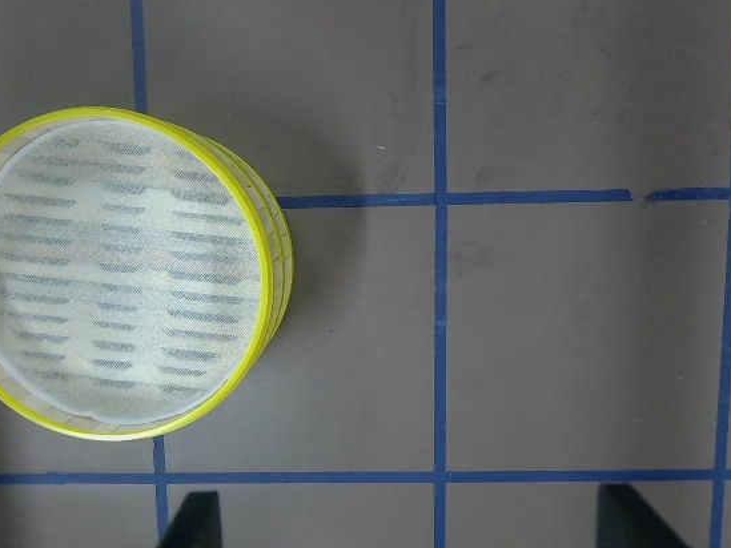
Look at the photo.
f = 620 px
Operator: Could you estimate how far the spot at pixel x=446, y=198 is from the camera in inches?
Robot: 19.7 inches.
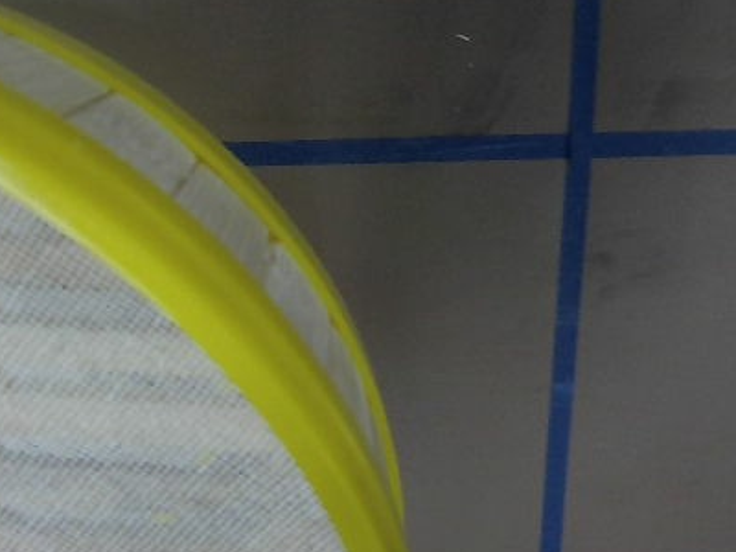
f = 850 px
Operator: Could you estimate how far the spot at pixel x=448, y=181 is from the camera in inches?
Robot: 13.8 inches.
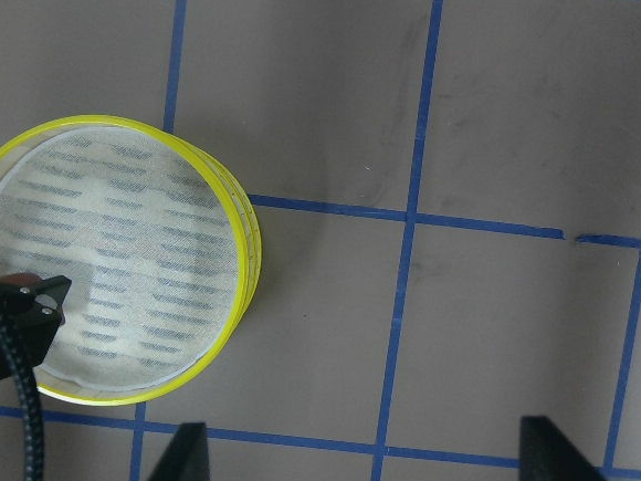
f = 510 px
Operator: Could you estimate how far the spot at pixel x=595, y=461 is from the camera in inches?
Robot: 20.6 inches.
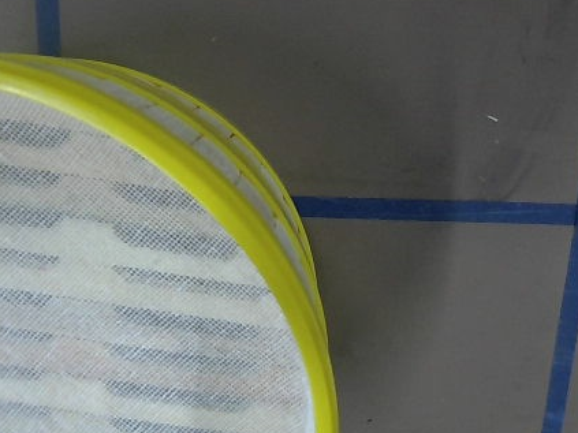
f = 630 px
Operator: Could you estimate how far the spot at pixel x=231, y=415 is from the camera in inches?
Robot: 8.5 inches.
